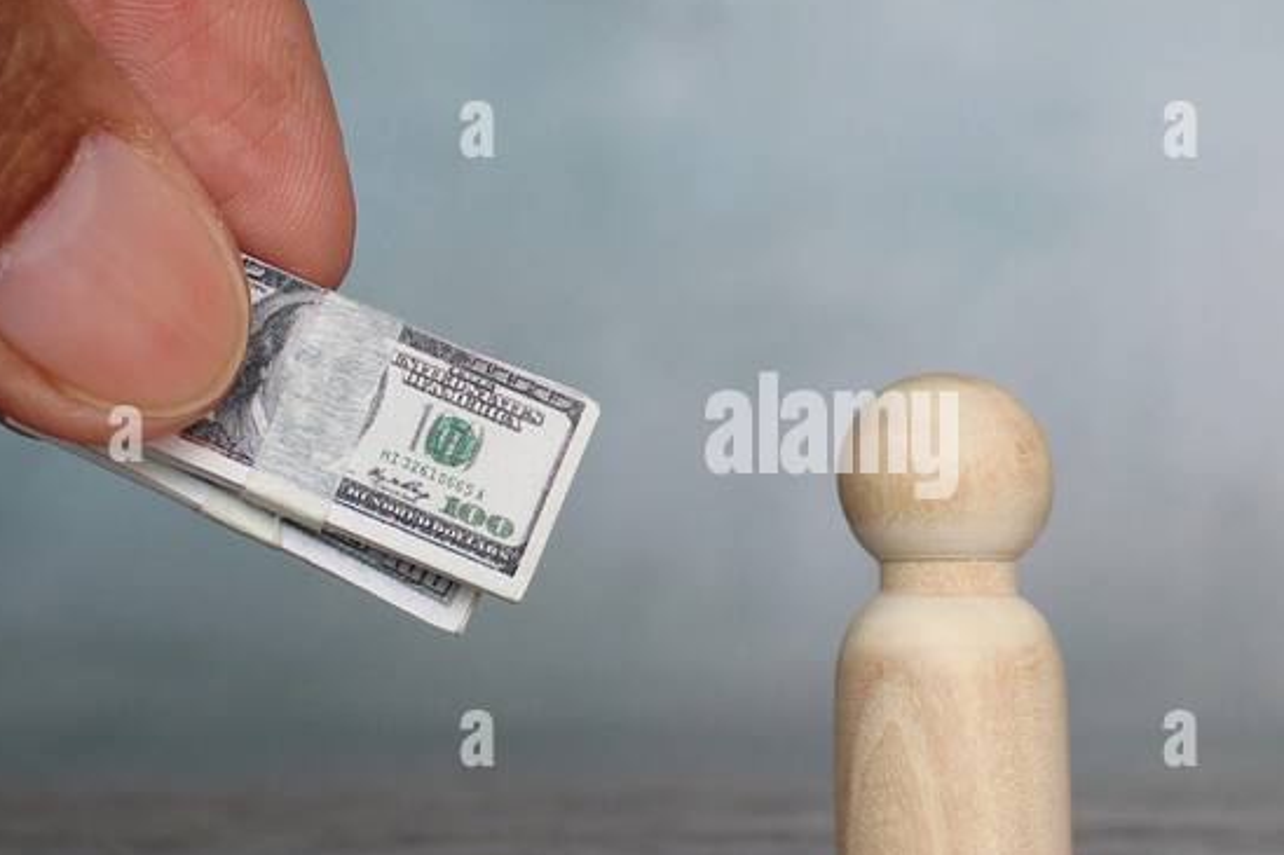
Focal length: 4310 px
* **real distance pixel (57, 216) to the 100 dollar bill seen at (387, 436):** 3 centimeters
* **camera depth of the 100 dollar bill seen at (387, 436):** 27 centimeters
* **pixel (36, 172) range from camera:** 25 centimeters
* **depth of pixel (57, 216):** 26 centimeters
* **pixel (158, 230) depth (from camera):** 26 centimeters
